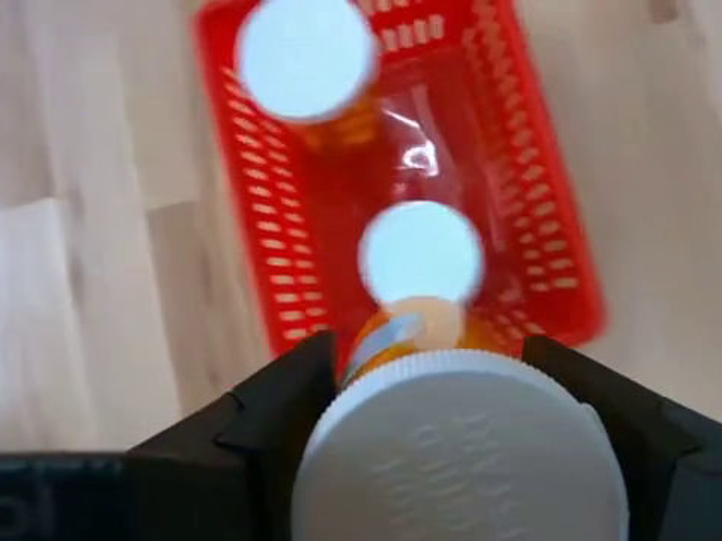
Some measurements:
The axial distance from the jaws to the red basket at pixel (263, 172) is 4 inches.
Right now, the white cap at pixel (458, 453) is 2 inches from the gripper tips.
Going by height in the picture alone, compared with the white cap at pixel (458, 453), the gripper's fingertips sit higher.
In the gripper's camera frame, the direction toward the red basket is up.
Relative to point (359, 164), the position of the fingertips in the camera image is lower.
